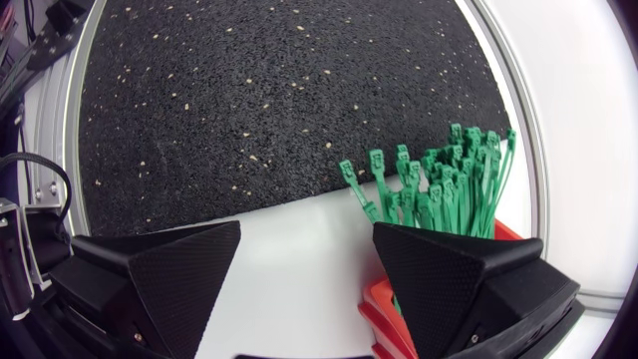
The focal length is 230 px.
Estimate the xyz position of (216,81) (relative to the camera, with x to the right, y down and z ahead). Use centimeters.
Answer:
(-8.3, -7.8, 18.1)

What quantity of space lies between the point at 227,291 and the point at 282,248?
67mm

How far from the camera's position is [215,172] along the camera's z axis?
0.175 m

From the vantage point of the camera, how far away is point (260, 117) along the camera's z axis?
0.186 meters

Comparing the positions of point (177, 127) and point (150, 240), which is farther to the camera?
point (177, 127)

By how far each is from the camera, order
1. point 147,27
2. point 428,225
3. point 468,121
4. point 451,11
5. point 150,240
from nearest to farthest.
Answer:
point 150,240 → point 428,225 → point 147,27 → point 468,121 → point 451,11

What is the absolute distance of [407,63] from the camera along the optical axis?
224mm

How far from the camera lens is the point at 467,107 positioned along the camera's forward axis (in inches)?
9.45

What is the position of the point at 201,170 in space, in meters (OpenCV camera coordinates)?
(-0.089, 0.002, 0.173)

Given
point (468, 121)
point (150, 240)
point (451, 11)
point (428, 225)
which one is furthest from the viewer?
point (451, 11)

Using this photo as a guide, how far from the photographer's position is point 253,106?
0.186 m

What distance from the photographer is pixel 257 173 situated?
182mm

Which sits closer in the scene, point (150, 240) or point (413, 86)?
point (150, 240)

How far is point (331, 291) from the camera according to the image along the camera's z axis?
0.196 metres

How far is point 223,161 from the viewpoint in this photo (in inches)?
6.98

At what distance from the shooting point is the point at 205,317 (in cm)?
6.8

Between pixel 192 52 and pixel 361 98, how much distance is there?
0.171 m

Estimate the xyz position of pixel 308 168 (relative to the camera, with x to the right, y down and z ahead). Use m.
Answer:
(-0.001, 0.000, 0.191)

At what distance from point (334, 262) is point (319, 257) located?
0.016 metres

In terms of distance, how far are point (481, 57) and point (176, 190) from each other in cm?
46.4

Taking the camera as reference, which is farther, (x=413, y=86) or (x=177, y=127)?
(x=413, y=86)

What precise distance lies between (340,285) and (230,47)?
0.253 meters

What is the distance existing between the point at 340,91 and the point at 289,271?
0.173 m
